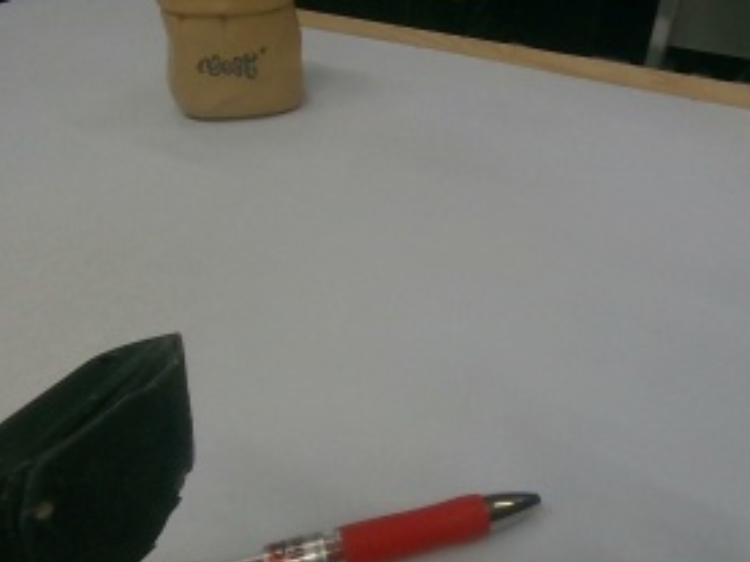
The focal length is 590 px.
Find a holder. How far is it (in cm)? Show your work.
Location: (229, 55)
Endpoints: (169, 59), (300, 59)
Size in pixels = 300 - 169 = 131 px
Actual size ≈ 7.3 cm
Depth = focal length · actual size / size in pixels = 590 · 7.3 / 131 = 32.9 cm
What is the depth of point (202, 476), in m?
0.175
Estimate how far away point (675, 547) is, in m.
0.157
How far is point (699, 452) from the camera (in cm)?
17.9
